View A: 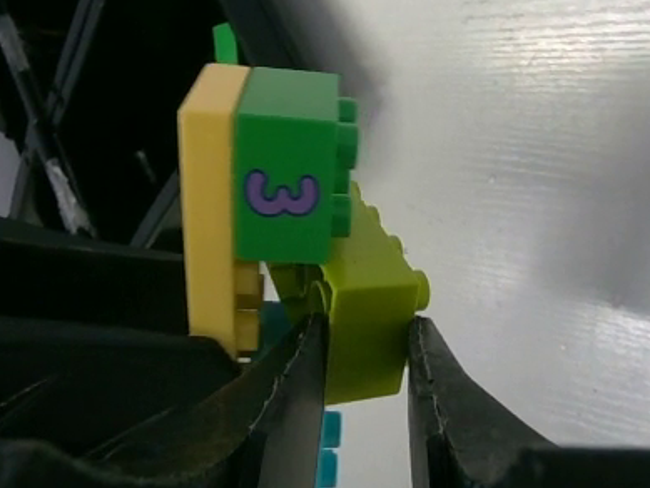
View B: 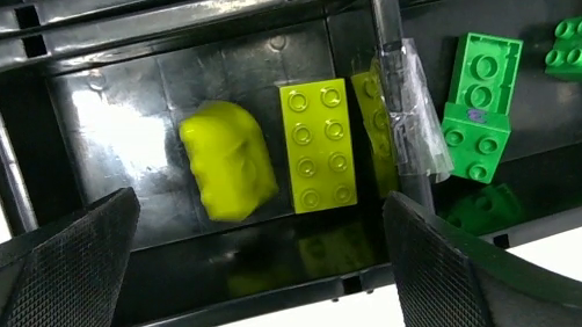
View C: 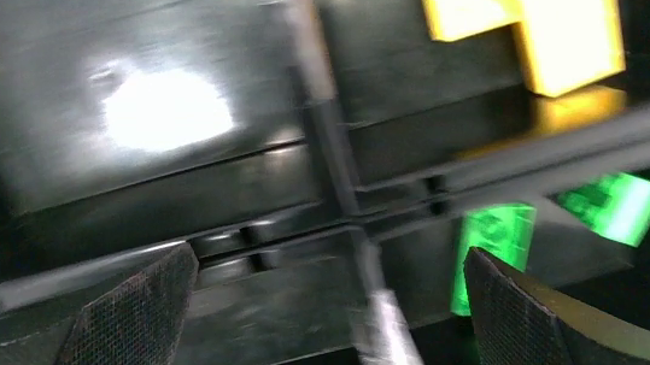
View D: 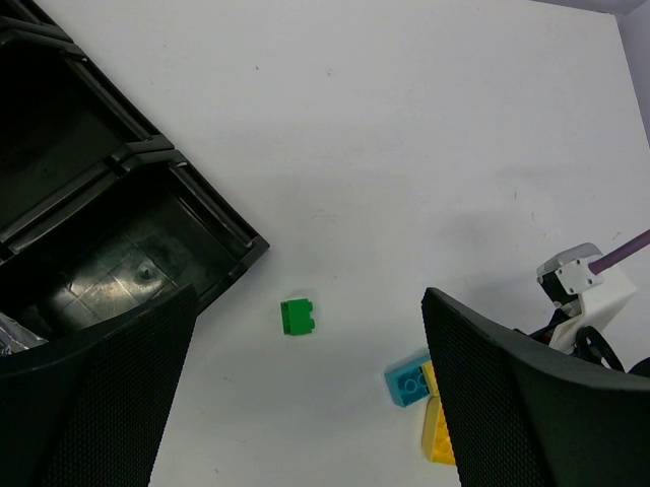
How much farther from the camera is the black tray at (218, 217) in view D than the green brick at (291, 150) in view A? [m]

0.212 m.

